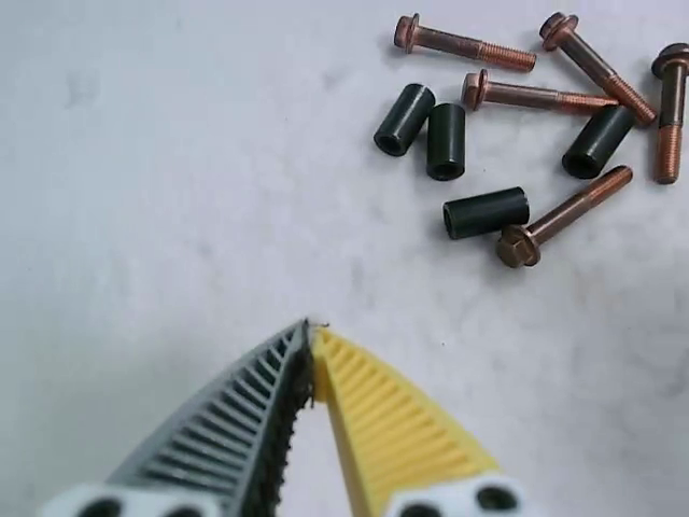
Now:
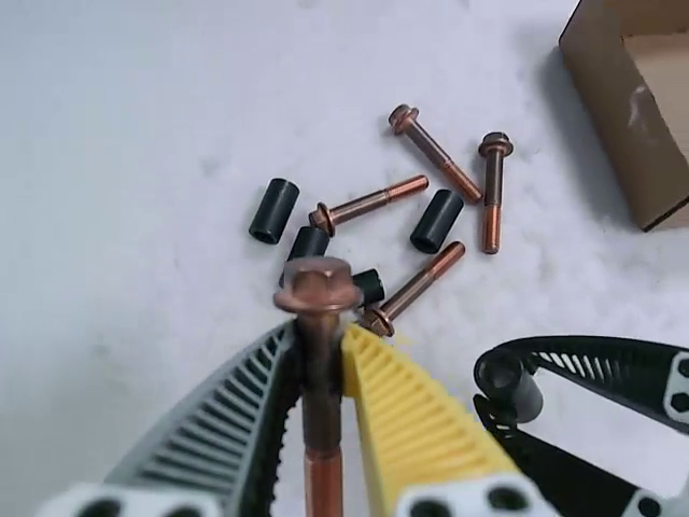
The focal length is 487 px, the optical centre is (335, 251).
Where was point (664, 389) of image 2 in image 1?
out of view
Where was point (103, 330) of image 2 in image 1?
[211, 231]
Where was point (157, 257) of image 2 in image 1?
[271, 163]
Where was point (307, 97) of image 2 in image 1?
[445, 7]
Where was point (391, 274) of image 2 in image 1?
[535, 197]
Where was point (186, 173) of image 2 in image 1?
[308, 81]
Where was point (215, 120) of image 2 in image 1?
[343, 28]
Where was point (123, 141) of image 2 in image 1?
[246, 47]
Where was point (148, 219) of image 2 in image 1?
[264, 124]
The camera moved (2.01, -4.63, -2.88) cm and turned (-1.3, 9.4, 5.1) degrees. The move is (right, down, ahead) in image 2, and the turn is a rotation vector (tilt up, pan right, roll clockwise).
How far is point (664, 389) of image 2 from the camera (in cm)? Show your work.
In image 1: out of view, so can't triangulate
Depth ≈ 14.5 cm
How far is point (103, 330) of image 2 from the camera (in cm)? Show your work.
In image 1: (211, 231)
Lens distortion: small
With the camera's turn undone = (211, 231) rotated by (1.3, -9.4, -5.1) degrees = (119, 234)
Disparity in y = 234 - 330 = -96 px
Pixels from centre = 234 - 251 = -17 px
Depth = (focal length × move down - pixels from centre × move ahead) / disparity = (487 × (-4.63) - (-17) × (-2.88)) / (-96) = (-2254.81 - 48.96) / (-96) = -2303.77 / (-96) = 24.0 cm
